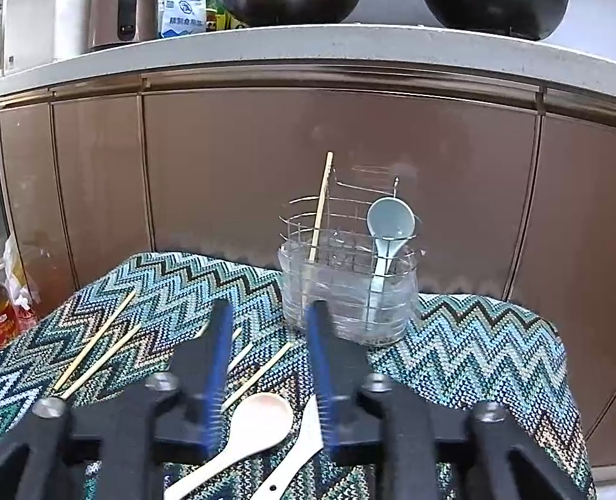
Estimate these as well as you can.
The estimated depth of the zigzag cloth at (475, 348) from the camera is 14.5 inches.
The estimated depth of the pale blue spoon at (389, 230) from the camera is 14.8 inches.
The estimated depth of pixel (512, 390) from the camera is 12.1 inches.
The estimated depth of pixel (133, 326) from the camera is 15.6 inches.
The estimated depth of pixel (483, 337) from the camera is 15.1 inches.
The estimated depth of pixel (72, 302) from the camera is 15.9 inches.
